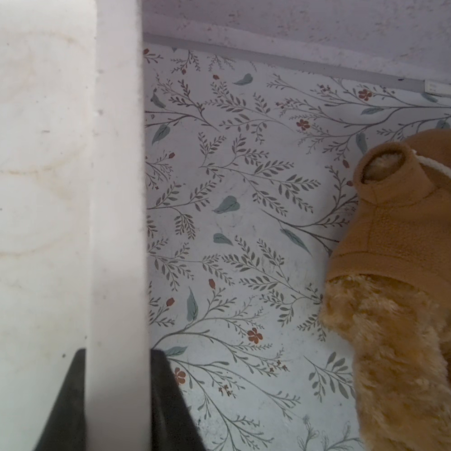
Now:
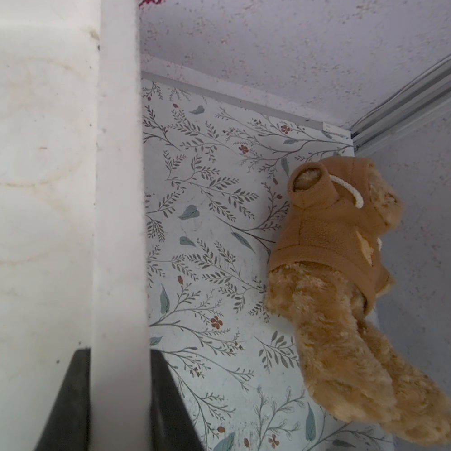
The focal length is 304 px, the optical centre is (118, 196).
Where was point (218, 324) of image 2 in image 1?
[257, 338]
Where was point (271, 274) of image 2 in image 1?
[329, 284]
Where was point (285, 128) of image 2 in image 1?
[364, 94]
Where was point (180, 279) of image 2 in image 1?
[212, 283]
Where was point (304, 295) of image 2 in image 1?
[368, 319]
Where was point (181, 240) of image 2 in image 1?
[215, 237]
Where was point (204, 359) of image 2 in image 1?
[237, 377]
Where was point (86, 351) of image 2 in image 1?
on the gripper
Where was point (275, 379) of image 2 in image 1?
[329, 410]
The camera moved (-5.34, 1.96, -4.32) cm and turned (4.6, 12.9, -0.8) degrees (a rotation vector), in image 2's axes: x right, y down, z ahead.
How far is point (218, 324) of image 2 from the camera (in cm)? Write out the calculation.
In image 1: (257, 338)
Lens distortion: small, but non-square pixels can throw off triangulation
Depth ~ 37.6 cm
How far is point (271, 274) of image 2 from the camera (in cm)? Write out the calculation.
In image 1: (329, 284)
Lens distortion: small, but non-square pixels can throw off triangulation
Depth ~ 37.3 cm
